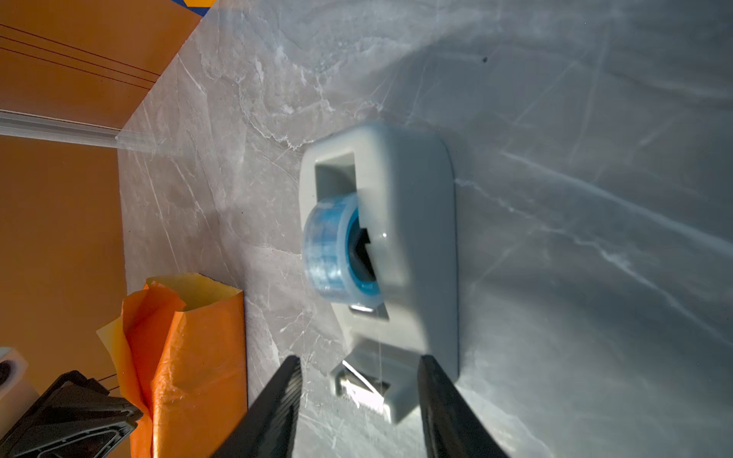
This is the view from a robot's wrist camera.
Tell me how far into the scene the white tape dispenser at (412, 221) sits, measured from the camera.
98mm

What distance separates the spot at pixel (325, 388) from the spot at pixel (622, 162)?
204mm

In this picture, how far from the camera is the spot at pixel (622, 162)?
88mm

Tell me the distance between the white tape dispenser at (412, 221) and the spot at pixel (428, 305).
34mm

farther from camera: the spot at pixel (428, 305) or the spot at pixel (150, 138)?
The spot at pixel (150, 138)

